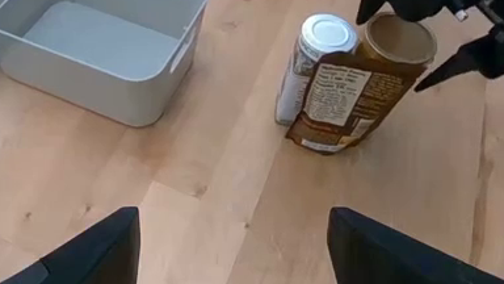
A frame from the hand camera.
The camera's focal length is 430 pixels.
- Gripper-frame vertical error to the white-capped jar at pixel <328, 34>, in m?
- 0.032 meters up
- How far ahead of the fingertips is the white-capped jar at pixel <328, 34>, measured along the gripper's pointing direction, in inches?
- 10.1 inches
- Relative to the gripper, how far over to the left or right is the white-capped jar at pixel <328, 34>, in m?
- 0.097 meters to the right
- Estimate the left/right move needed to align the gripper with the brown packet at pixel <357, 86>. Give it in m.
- 0.118 meters to the right
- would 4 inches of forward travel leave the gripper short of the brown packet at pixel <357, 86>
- yes
